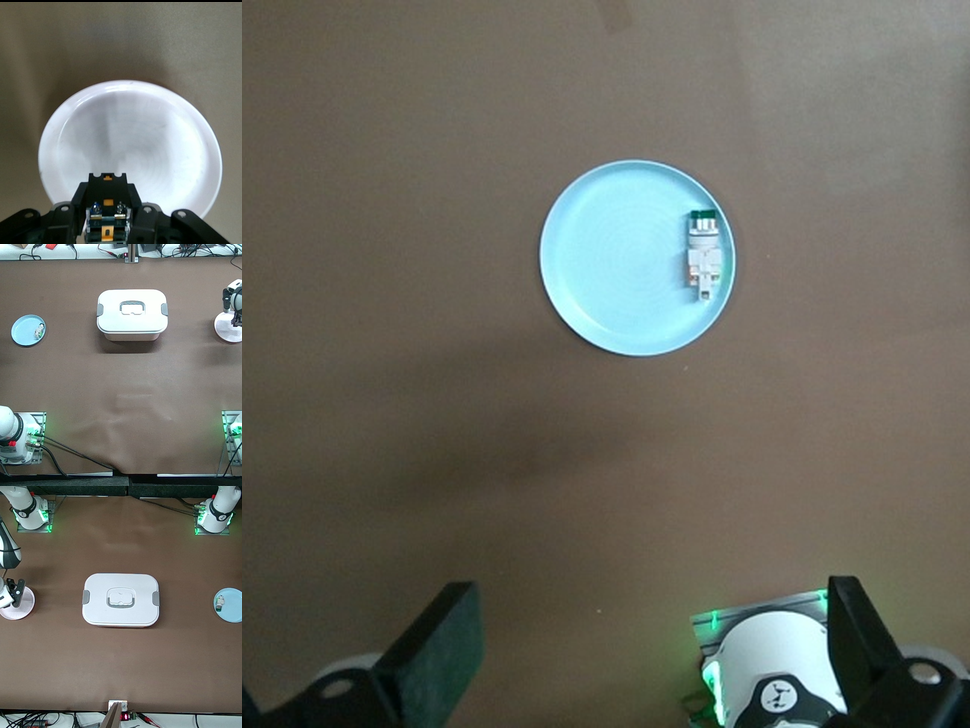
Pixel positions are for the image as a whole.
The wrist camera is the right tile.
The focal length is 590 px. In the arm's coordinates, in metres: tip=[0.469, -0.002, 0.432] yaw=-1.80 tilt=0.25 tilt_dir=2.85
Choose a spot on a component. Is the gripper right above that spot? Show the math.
Component: at (708, 254)
Going straight down, the gripper lands at: (690, 284)
Error right in the image ≈ 0.018 m
Error up in the image ≈ 0.034 m
Image right, in the arm's axes = (cos(yaw), sin(yaw)) = (cos(-1.80), sin(-1.80)) = (-0.227, -0.974)
Image up, in the arm's axes = (-sin(yaw), cos(yaw)) = (0.974, -0.227)
Move = error right · image right + error up · image up = 0.018 · (-0.227, -0.974) + 0.034 · (0.974, -0.227) = (0.029, -0.025) m
Goal = tip + move = (0.469, -0.002) + (0.029, -0.025) = (0.498, -0.027) m
Distance to move = √(0.029² + (-0.025)²) = 0.038 m
Lined up (within 0.02 m)? 0.038 ≥ 0.02, so no
